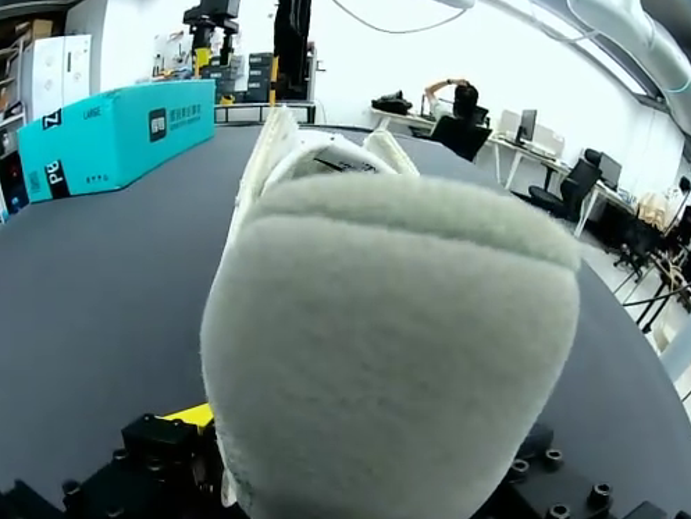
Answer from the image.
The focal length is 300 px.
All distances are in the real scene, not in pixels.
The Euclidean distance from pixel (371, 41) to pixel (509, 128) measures 179 centimetres.
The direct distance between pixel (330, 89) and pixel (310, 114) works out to 38 centimetres.
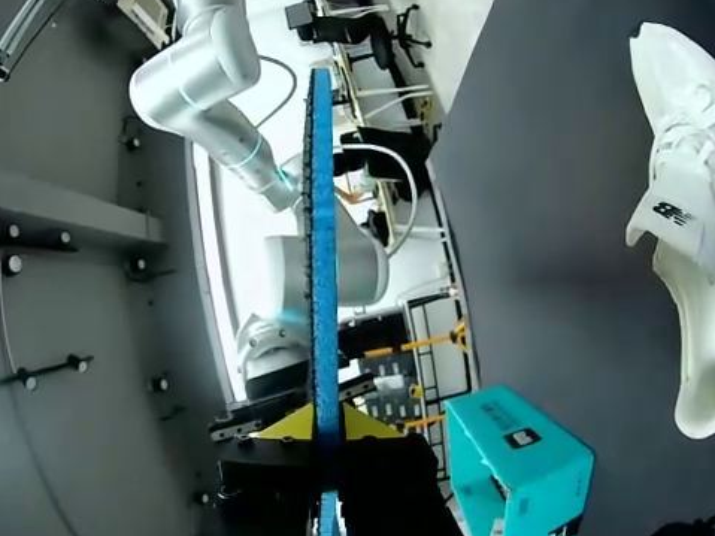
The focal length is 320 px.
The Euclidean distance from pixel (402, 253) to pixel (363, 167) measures 119 centimetres.
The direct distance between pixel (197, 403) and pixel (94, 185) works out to 251 centimetres.
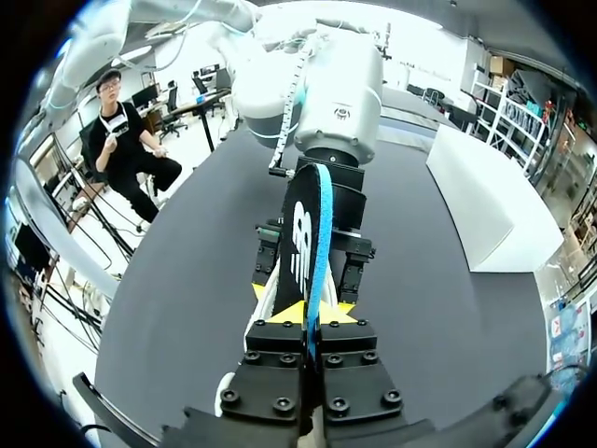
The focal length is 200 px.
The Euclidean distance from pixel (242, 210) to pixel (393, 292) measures 31 centimetres.
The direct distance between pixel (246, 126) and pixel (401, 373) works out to 86 centimetres.
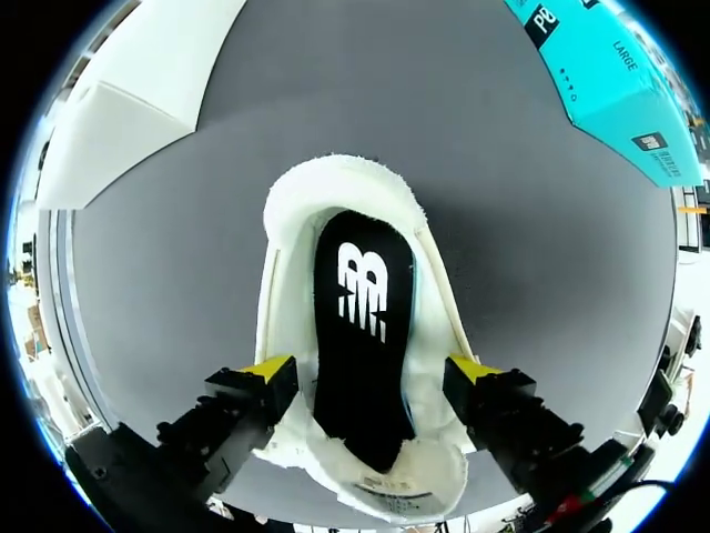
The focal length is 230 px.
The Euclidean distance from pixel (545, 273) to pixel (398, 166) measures 17 centimetres.
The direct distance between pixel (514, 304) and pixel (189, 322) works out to 31 centimetres.
